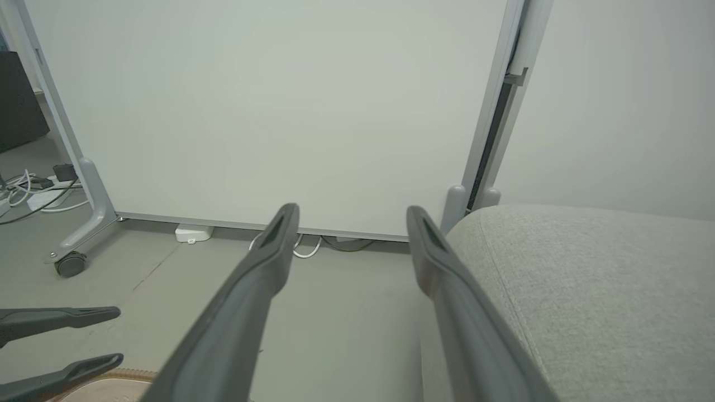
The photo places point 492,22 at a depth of 0.47 m.
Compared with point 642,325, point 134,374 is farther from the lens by 0.14 m.
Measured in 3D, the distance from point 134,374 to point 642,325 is 0.53 m.
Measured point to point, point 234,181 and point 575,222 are 0.68 m apart.
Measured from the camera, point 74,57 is 0.56 m away.
